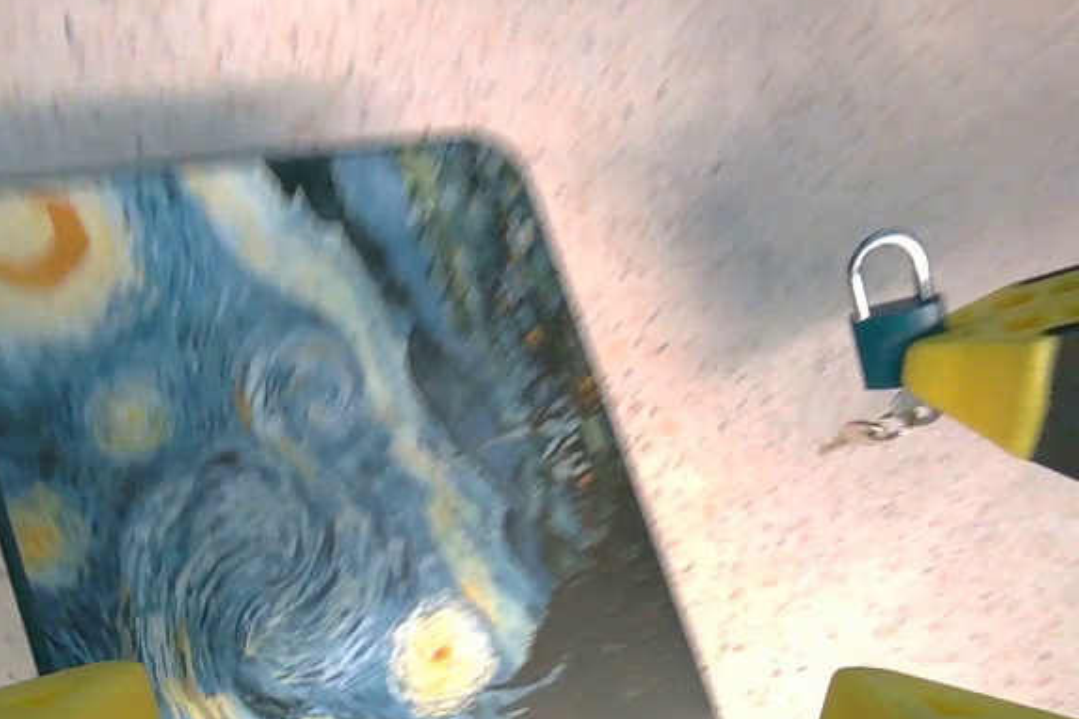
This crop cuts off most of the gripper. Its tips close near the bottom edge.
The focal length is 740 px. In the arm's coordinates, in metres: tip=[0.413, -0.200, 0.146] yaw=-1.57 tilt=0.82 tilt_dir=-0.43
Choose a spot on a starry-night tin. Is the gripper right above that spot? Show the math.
Starry-night tin: pixel (307, 512)
Where the gripper would land: (370, 675)
Offset right in the image ≈ -0.014 m
Offset up in the image ≈ 0.031 m
Image right, in the arm's axes = (cos(yaw), sin(yaw)) = (cos(-1.57), sin(-1.57)) = (0.001, -1.000)
Image up, in the arm's axes = (-sin(yaw), cos(yaw)) = (1.000, 0.001)
Move = offset right * image right + offset up * image up = -0.014 * (0.001, -1.000) + 0.031 * (1.000, 0.001) = (0.031, 0.014) m
Goal = tip + move = (0.413, -0.200) + (0.031, 0.014) = (0.444, -0.186) m
Length of the move = sqrt(0.031^2 + 0.014^2) = 0.034 m
Lined up (within 0.02 m)? 0.034 >= 0.02, so no
